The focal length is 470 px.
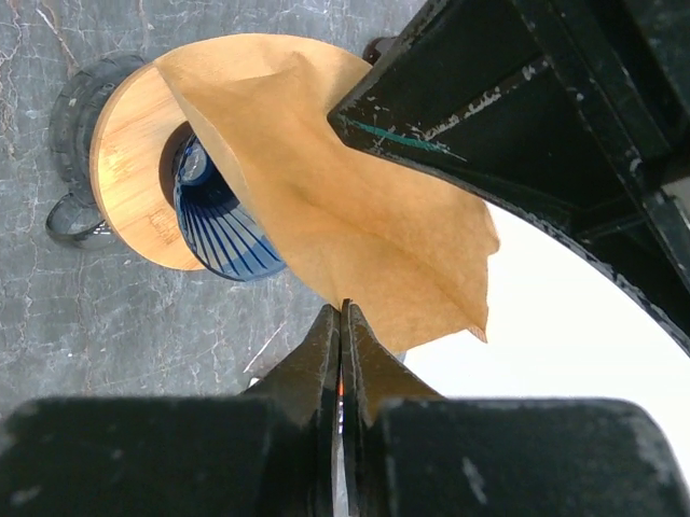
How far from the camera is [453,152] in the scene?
0.126 meters

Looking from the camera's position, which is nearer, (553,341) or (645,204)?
(645,204)

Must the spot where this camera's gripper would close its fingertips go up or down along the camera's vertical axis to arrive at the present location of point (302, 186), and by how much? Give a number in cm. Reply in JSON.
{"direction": "up", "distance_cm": 4.1}

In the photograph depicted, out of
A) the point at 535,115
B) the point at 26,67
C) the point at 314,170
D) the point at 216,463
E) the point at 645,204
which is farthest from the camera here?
the point at 26,67

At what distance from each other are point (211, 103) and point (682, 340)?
0.459 ft

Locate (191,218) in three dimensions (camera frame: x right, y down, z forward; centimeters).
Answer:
(-8.4, -2.2, 25.6)

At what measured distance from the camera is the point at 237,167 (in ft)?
0.495

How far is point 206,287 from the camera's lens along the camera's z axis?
41.8cm

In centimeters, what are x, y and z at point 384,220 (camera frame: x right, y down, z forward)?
(1.3, -1.3, 15.5)

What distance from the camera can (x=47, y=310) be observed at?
1.065 ft

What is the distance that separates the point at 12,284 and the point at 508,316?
0.595 m

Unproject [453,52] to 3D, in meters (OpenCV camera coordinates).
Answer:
(0.025, -0.047, 0.106)

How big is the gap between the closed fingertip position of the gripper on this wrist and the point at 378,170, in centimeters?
4.7

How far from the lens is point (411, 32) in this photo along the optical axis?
10.8 centimetres

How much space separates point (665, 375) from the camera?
555 mm

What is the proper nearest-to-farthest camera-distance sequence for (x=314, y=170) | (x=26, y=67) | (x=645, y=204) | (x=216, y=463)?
(x=216, y=463)
(x=645, y=204)
(x=314, y=170)
(x=26, y=67)

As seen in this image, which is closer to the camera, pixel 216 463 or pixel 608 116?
pixel 216 463

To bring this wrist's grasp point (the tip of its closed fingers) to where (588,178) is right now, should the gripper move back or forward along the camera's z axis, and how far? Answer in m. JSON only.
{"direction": "back", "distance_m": 0.045}

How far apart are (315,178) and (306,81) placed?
1.19 inches

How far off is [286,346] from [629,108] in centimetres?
47.6

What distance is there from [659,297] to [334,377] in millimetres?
72

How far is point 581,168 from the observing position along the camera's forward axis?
0.342ft

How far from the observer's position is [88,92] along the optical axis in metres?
0.287

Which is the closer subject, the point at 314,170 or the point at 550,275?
the point at 314,170

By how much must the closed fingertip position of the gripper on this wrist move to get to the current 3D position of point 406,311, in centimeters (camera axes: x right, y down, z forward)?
(2.1, 0.0, 0.0)

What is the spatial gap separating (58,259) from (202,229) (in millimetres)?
134

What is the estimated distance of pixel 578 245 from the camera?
4.19 inches
